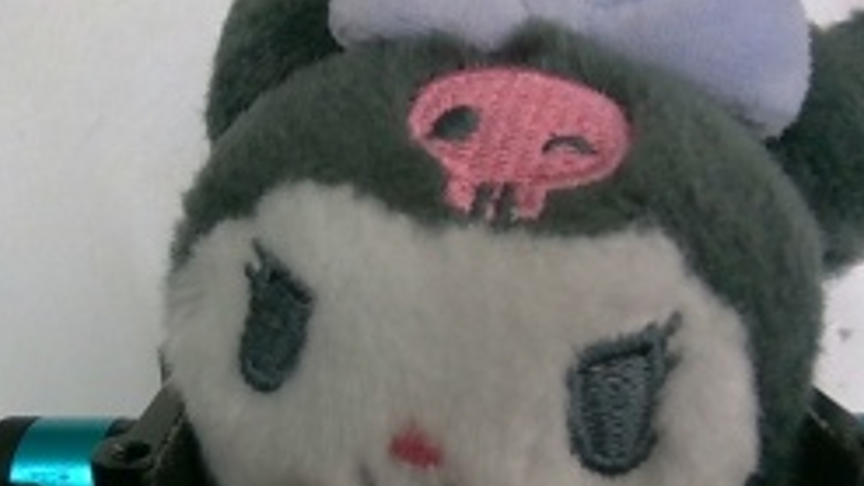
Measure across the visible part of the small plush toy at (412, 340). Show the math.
Physical size ≈ 5.9 cm
Endpoints: (170, 330), (813, 358)
Size in pixels = √((813 − 170)² + (358 − 330)²) = 644 px
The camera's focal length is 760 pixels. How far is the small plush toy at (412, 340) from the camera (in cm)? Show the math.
Depth = focal length × physical size ÷ size in pixels = 760 × 5.9 ÷ 644 = 7.0 cm
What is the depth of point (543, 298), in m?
0.062
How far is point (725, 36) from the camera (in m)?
0.069
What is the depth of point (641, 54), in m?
0.071
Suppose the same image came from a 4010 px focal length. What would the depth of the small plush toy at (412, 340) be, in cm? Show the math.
Depth = focal length × physical size ÷ size in pixels = 4010 × 5.9 ÷ 644 = 36.7 cm
